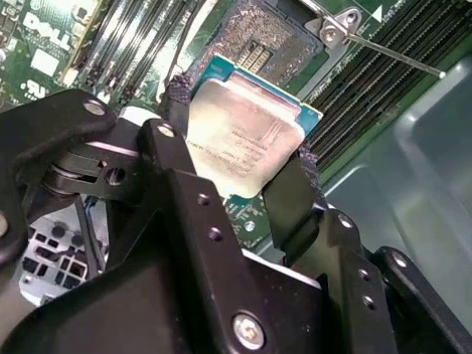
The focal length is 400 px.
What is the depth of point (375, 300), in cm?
8.8
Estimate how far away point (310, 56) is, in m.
0.212
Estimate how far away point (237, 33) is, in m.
0.207
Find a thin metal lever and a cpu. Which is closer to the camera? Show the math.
Thin metal lever: pixel (398, 55), depth ≈ 21.0 cm
Cpu: pixel (254, 140), depth ≈ 14.4 cm
Comparison: 14.4 < 21.0
Closer to the camera: cpu
